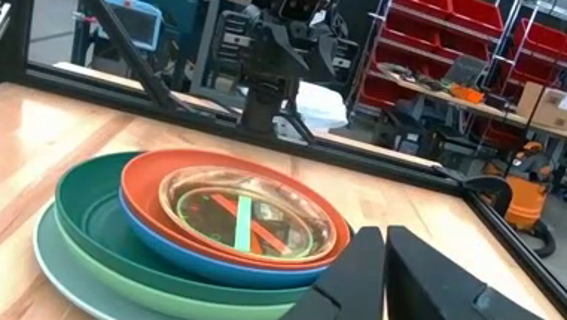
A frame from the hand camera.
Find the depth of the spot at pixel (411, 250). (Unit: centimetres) 8.9 centimetres.
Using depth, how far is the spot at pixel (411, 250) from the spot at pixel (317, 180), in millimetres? 598 millimetres.
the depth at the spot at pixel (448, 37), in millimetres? 3887 millimetres.
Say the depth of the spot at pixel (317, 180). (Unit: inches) 27.0 inches.
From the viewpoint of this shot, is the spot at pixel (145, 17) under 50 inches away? No.
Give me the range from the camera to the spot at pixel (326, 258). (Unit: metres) 0.382 metres.
